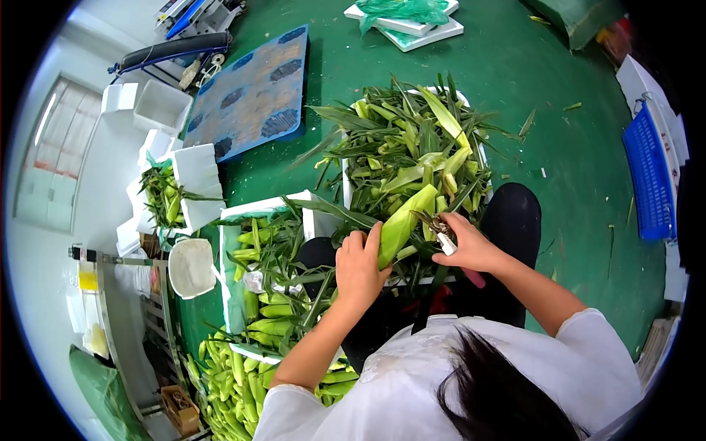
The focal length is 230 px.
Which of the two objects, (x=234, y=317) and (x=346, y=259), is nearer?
(x=346, y=259)

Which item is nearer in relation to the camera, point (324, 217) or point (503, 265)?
point (503, 265)

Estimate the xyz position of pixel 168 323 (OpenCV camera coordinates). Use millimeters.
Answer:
(-1456, 858, 1222)

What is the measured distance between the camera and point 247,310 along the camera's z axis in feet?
2.75

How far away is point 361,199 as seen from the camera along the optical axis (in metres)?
0.58

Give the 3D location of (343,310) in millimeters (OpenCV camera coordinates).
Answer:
(-10, 162, 366)

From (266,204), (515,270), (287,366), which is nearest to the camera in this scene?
(515,270)

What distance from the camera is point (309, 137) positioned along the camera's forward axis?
1125 mm

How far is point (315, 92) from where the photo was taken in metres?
1.17

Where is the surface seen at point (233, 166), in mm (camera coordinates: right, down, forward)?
(-768, -336, 1329)

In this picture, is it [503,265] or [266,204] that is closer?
[503,265]

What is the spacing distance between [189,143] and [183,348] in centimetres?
183.9

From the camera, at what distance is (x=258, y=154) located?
1.25 meters

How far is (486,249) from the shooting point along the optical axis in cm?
32.9

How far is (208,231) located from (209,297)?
461 millimetres

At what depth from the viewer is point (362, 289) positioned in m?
0.37

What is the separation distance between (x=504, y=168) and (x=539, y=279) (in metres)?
0.70

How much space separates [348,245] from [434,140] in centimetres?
36.5

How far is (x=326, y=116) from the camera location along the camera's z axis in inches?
27.48

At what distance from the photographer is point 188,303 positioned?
1359mm

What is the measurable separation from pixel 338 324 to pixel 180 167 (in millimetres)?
1091

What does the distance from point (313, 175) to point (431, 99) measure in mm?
683

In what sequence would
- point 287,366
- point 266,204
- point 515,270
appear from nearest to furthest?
point 515,270 → point 287,366 → point 266,204
